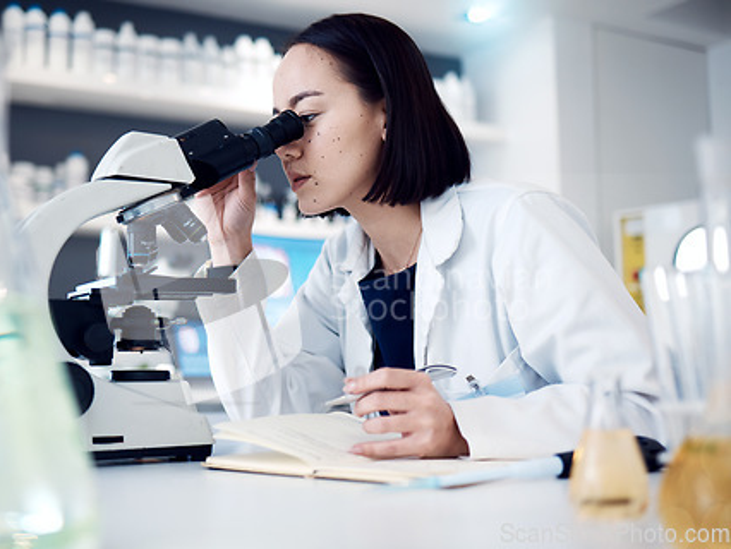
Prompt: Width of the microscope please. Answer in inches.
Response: 7.5 inches.

